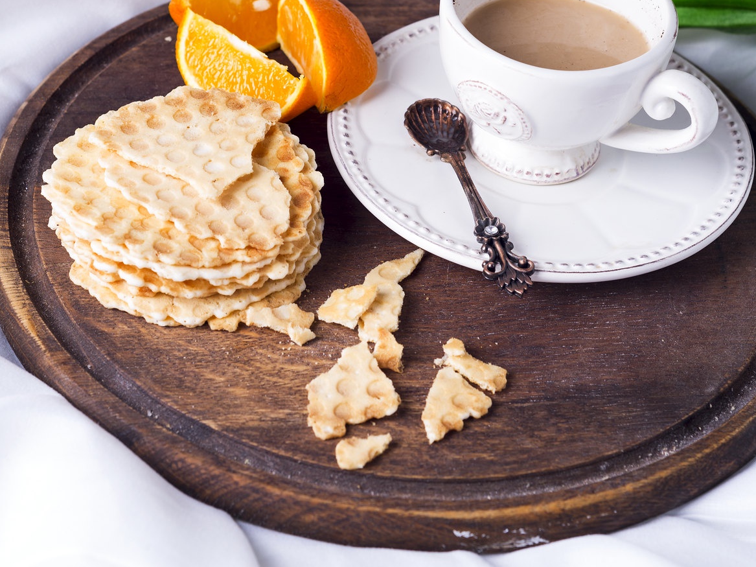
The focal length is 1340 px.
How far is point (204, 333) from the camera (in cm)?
46.7
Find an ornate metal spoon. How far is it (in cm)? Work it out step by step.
Location: (488, 227)
Edge pixels: (423, 100), (521, 293)
Size in pixels = √((521 − 423)² + (293 − 100)²) = 216 px
True size ≈ 8.3 cm
Depth = focal length × true size ÷ size in pixels = 1340 × 8.3 ÷ 216 = 51.5 cm
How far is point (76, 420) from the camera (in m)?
0.438
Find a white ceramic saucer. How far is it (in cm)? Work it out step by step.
Location: (538, 216)
Edge pixels: (328, 141), (733, 216)
Size in pixels = √((733 − 328)² + (216 − 141)²) = 412 px
True size ≈ 15.5 cm
Depth = focal length × true size ÷ size in pixels = 1340 × 15.5 ÷ 412 = 50.4 cm
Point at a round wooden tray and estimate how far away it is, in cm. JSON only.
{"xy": [565, 349], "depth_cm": 46.7}
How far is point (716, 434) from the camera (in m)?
0.448
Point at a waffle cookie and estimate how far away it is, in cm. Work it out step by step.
Location: (191, 212)
Edge pixels: (50, 168), (318, 255)
Size in pixels = √((318 − 50)² + (255 − 168)²) = 282 px
True size ≈ 10.0 cm
Depth = focal length × true size ÷ size in pixels = 1340 × 10.0 ÷ 282 = 47.5 cm
